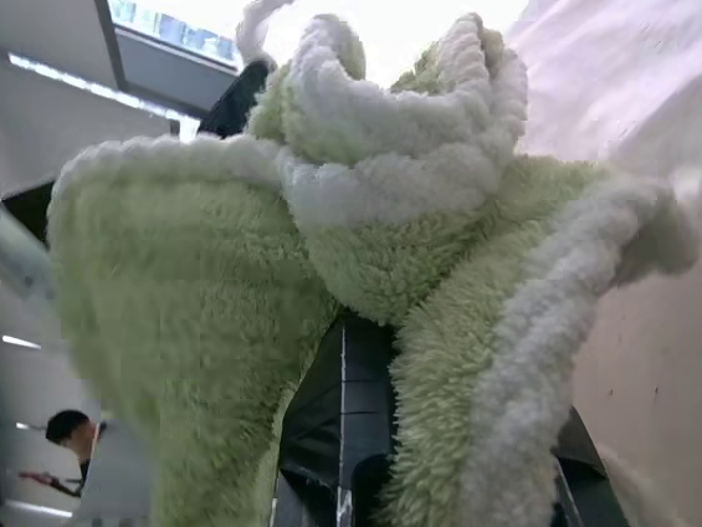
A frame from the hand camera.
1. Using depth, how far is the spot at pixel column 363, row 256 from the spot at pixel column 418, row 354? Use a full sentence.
The spot at pixel column 363, row 256 and the spot at pixel column 418, row 354 are 0.016 metres apart.
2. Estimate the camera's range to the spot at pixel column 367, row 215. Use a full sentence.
The distance from the camera to the spot at pixel column 367, row 215 is 0.066 metres.
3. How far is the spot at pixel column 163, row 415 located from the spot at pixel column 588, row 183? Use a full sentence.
The actual distance between the spot at pixel column 163, row 415 and the spot at pixel column 588, row 183 is close to 0.079 metres.
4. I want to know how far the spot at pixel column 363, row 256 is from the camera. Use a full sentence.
The distance between the camera and the spot at pixel column 363, row 256 comes out to 0.070 metres.
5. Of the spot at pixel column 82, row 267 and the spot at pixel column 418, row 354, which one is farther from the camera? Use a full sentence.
When the spot at pixel column 418, row 354 and the spot at pixel column 82, row 267 are compared by camera distance, the farther is the spot at pixel column 82, row 267.
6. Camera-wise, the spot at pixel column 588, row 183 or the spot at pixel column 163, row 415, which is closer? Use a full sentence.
Weighing the spot at pixel column 588, row 183 against the spot at pixel column 163, row 415 for camera distance, the nearer is the spot at pixel column 588, row 183.
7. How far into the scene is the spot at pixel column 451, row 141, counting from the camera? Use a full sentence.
Looking through the camera, the spot at pixel column 451, row 141 is about 0.065 metres away.
